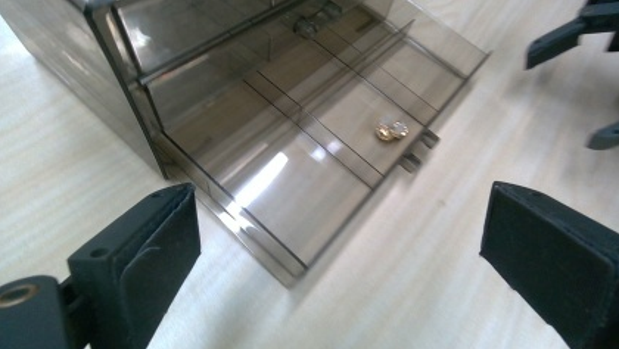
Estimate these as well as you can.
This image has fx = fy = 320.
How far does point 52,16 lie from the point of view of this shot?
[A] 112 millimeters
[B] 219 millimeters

[A] 112 millimeters

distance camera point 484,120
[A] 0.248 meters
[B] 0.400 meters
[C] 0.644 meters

[A] 0.248 meters

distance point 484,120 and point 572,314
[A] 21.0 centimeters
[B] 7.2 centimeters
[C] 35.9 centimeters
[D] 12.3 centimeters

[A] 21.0 centimeters

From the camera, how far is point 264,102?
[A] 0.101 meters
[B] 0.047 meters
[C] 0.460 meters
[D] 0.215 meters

[D] 0.215 meters

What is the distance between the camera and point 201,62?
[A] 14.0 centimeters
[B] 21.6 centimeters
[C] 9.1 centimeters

[A] 14.0 centimeters

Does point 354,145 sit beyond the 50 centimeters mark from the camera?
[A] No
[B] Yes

[A] No

